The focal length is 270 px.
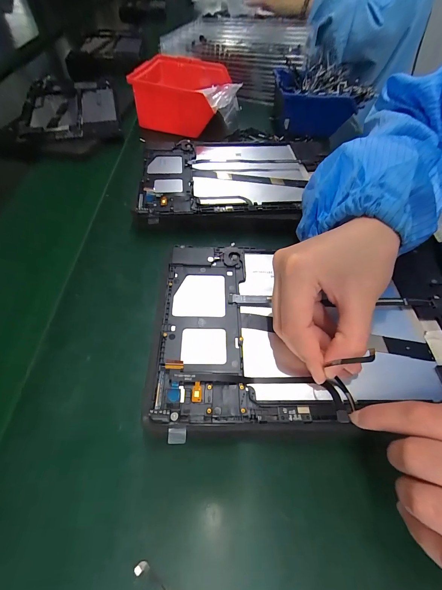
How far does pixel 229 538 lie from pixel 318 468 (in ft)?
0.22

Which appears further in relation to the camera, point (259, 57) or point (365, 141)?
point (259, 57)

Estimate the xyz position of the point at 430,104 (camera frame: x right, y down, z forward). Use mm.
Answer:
(191, -172, 242)

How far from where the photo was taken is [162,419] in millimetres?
164

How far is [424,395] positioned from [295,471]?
0.11 m

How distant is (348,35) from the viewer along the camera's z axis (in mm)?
572

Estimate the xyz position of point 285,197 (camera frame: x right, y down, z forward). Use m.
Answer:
(0.080, -0.121, 0.329)

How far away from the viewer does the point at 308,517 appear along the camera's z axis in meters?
0.16

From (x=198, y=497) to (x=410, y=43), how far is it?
1102mm

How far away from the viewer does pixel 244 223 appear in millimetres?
290

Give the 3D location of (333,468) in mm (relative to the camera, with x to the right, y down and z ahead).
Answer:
(73, 113, 173)

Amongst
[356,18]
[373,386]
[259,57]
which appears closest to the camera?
[373,386]

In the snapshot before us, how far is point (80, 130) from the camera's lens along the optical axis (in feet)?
1.31

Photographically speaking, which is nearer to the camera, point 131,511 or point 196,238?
point 131,511

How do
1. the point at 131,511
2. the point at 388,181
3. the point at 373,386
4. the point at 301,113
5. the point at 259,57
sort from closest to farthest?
the point at 131,511
the point at 388,181
the point at 373,386
the point at 301,113
the point at 259,57

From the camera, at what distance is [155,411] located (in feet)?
0.54

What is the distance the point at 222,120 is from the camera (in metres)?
0.40

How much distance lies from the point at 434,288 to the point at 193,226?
0.23 m

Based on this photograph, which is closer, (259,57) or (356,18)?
(259,57)

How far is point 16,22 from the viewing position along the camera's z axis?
112.0cm

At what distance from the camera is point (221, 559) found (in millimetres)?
148

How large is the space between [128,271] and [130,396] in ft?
0.40

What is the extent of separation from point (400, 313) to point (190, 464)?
19.9 cm
